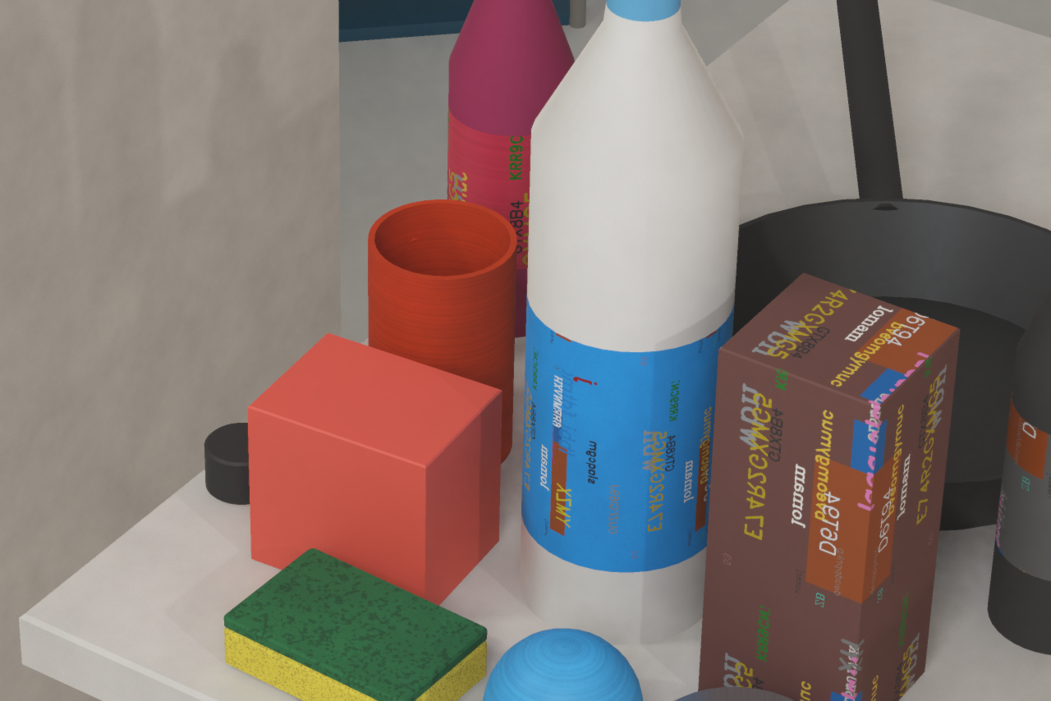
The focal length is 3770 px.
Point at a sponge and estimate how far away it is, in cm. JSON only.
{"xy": [351, 637], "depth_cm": 160.5}
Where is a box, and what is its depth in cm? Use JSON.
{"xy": [376, 467], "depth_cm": 162.4}
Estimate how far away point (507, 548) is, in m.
1.70
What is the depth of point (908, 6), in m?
2.13
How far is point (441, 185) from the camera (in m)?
3.53
